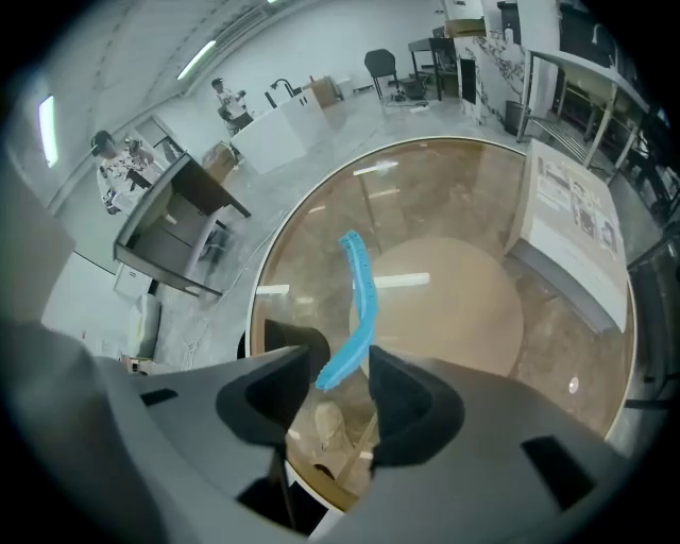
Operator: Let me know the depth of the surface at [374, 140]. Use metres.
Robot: 1.12 m
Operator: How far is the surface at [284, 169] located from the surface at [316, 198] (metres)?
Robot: 1.56 m
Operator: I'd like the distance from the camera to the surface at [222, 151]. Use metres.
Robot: 2.35 m
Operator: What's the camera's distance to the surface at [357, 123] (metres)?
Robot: 1.42 m
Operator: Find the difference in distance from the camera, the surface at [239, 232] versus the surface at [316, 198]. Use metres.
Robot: 0.93 m
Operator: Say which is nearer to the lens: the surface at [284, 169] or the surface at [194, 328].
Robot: The surface at [194, 328]
